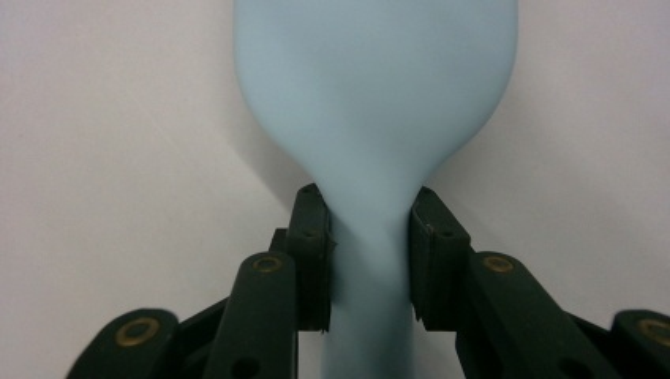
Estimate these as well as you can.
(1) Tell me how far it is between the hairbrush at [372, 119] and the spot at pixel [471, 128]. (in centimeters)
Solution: The real-world distance between the hairbrush at [372, 119] and the spot at pixel [471, 128] is approximately 2.2 cm.
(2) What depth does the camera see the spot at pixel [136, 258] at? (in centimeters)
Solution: From where the picture was taken, the spot at pixel [136, 258] is about 12.3 cm away.
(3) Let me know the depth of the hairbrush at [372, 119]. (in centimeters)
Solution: The hairbrush at [372, 119] has a depth from the camera of 7.3 cm.
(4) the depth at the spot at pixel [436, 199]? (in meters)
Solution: The distance from the camera to the spot at pixel [436, 199] is 0.086 m.
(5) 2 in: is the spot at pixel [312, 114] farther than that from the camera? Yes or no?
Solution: yes
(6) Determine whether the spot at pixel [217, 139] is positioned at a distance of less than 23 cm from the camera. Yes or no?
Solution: yes
